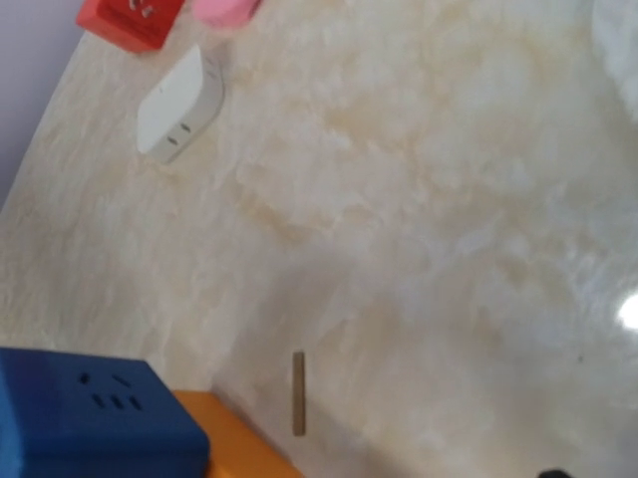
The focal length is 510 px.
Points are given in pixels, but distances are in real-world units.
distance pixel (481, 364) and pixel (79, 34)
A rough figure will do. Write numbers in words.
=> twenty-six inches
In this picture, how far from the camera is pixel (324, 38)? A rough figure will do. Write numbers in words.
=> nine inches
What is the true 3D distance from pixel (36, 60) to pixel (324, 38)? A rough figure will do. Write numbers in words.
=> twenty-one inches
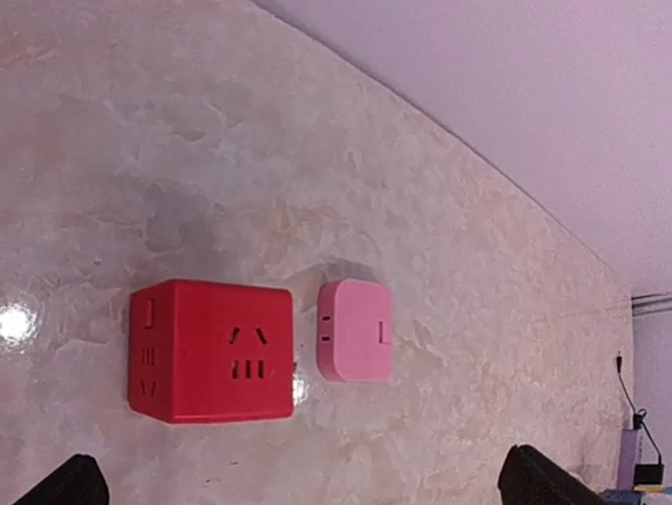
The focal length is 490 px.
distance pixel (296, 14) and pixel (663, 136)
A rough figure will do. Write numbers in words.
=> fifteen inches
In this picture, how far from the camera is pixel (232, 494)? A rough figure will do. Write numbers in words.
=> ten inches
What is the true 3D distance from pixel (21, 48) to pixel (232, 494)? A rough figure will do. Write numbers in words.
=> eleven inches
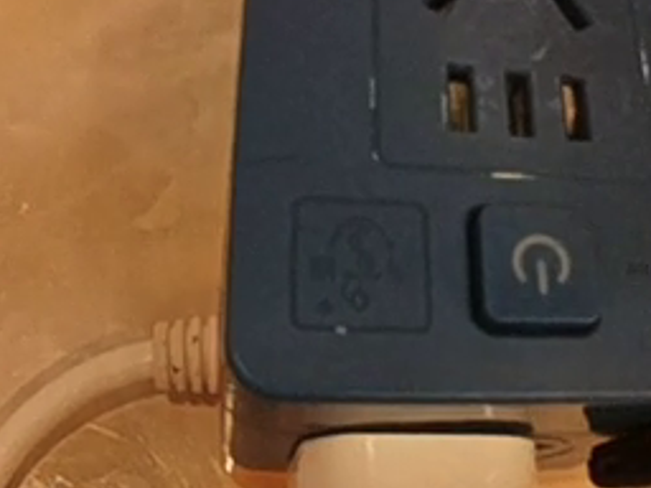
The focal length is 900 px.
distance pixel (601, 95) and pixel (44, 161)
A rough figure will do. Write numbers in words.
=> five inches
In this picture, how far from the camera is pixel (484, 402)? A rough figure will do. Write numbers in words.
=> three inches
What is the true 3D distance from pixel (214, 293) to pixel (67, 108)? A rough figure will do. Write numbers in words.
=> two inches
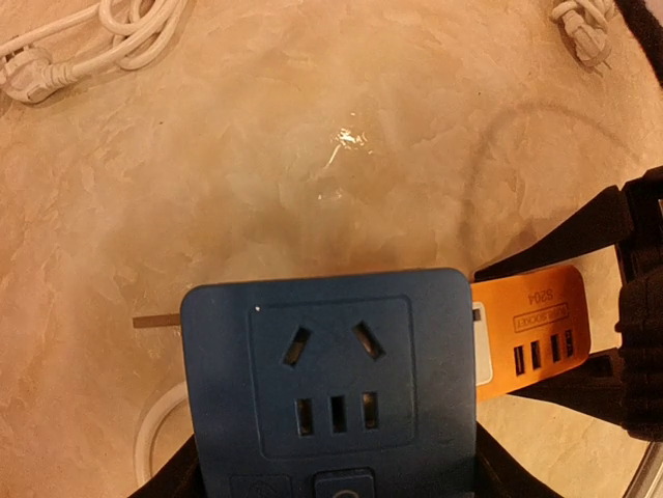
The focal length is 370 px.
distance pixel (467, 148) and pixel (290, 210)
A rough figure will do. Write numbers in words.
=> four inches
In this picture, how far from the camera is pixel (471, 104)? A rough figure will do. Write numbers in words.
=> eight inches
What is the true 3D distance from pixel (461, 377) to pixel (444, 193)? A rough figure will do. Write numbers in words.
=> five inches
